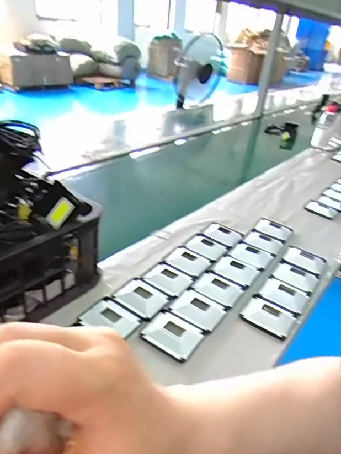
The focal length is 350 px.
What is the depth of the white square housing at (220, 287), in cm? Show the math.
Endpoints: (198, 279), (237, 300)
True size: about 7.9 cm
Size in pixels = sqrt((237 - 198)^2 + (300 - 279)^2) = 44 px
Depth = focal length * true size / size in pixels = 350 * 7.9 / 44 = 62.8 cm
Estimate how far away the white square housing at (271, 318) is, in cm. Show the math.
Endpoints: (245, 306), (291, 330)
True size: about 8.4 cm
Size in pixels = sqrt((291 - 245)^2 + (330 - 306)^2) = 52 px
Depth = focal length * true size / size in pixels = 350 * 8.4 / 52 = 56.5 cm
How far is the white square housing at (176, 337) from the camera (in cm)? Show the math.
Endpoints: (149, 321), (194, 350)
True size: about 7.8 cm
Size in pixels = sqrt((194 - 149)^2 + (350 - 321)^2) = 54 px
Depth = focal length * true size / size in pixels = 350 * 7.8 / 54 = 50.6 cm
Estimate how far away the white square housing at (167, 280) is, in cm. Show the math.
Endpoints: (152, 269), (186, 289)
True size: about 7.0 cm
Size in pixels = sqrt((186 - 152)^2 + (289 - 269)^2) = 39 px
Depth = focal length * true size / size in pixels = 350 * 7.0 / 39 = 62.8 cm
